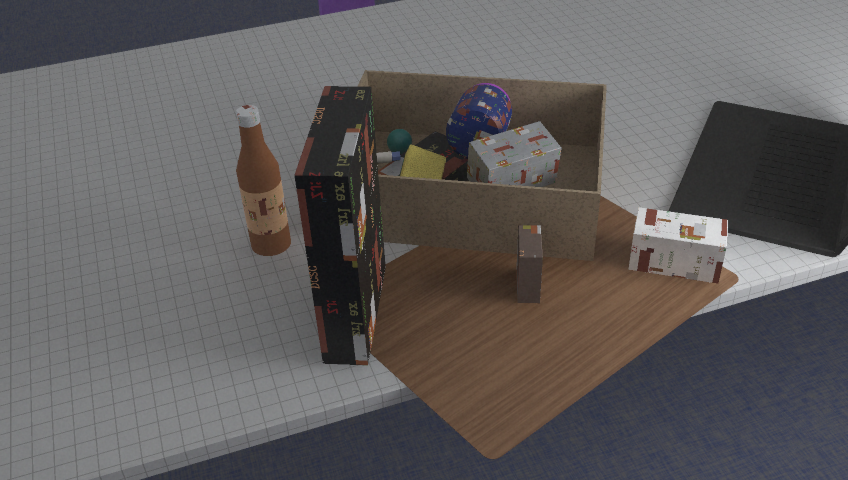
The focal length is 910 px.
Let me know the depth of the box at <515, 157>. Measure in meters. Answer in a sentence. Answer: Seen from the camera, the box at <515, 157> lies at a depth of 1.28 m.
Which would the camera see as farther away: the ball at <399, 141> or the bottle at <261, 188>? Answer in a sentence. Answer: Looking at the ball at <399, 141> and the bottle at <261, 188>, the one further back is the ball.
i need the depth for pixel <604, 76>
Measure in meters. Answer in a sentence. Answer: The distance from the camera to pixel <604, 76> is 1.72 m.
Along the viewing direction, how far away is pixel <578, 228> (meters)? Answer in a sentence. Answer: The depth of pixel <578, 228> is 1.28 m.
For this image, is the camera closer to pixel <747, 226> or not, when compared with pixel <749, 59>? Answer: yes
